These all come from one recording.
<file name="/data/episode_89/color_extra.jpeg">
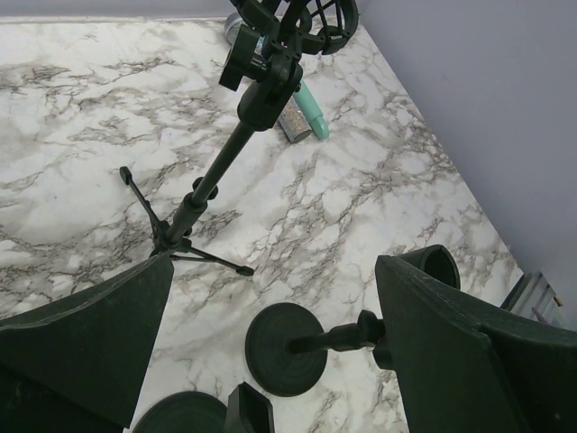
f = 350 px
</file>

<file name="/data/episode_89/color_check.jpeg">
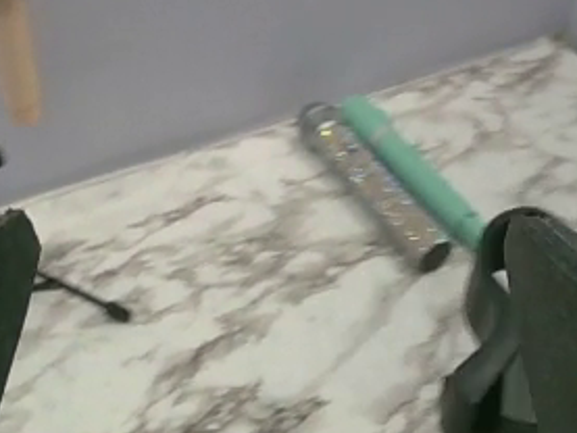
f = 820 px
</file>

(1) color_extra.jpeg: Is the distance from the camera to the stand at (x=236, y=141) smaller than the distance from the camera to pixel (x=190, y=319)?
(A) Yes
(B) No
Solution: (A)
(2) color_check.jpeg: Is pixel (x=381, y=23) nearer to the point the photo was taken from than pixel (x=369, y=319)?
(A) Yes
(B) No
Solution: (B)
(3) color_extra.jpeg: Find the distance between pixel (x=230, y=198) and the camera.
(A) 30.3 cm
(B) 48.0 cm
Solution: (B)
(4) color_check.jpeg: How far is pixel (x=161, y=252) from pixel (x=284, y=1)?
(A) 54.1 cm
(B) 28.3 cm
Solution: (B)
